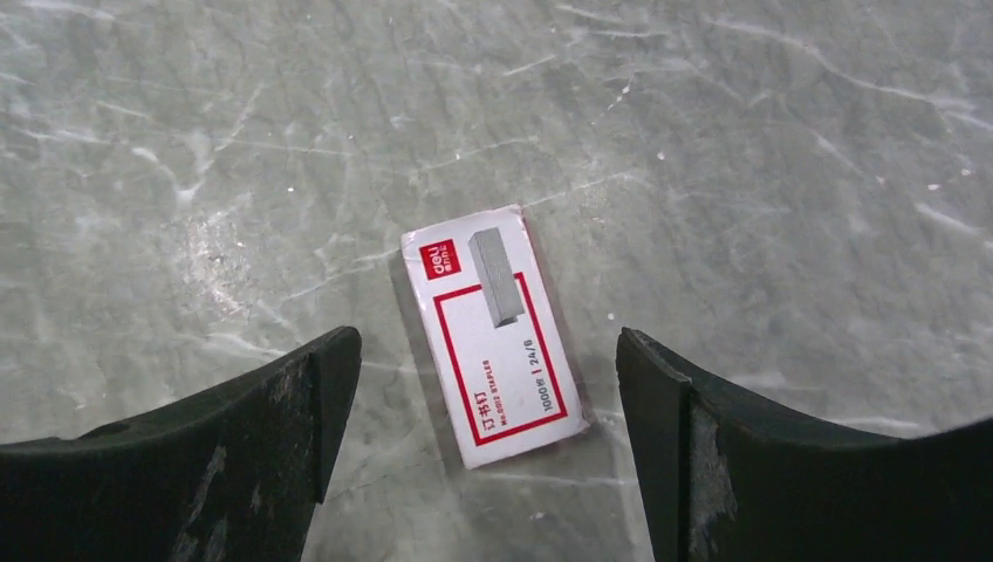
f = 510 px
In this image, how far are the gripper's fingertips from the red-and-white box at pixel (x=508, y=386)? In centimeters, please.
1.5
